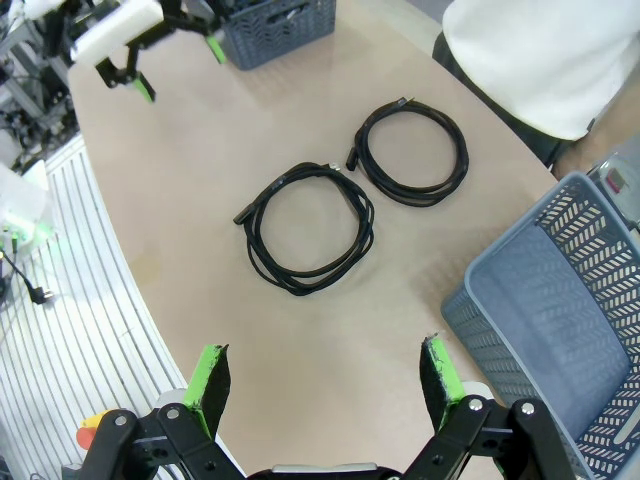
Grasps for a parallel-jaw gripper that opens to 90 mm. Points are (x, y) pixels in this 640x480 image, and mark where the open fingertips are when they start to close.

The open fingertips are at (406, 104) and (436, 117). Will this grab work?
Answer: No

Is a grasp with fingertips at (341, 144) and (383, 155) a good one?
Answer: Yes

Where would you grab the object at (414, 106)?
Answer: [[350, 130], [376, 137]]

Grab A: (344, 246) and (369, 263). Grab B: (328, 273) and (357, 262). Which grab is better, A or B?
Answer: A

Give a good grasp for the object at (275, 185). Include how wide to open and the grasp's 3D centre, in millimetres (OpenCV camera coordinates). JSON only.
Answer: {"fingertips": [[317, 253], [360, 287]], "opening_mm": 67, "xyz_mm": [22, 27, 436]}

